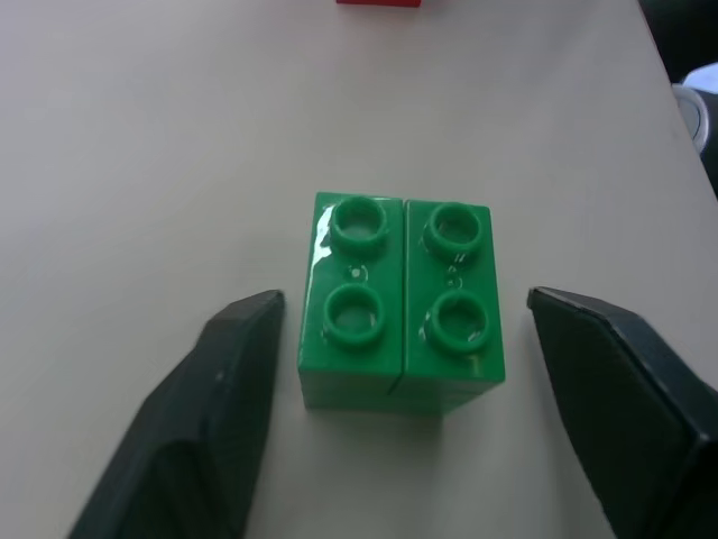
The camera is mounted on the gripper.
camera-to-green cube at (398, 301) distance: 7.8 centimetres
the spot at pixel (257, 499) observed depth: 8.4 centimetres
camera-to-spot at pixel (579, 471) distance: 8.8 centimetres
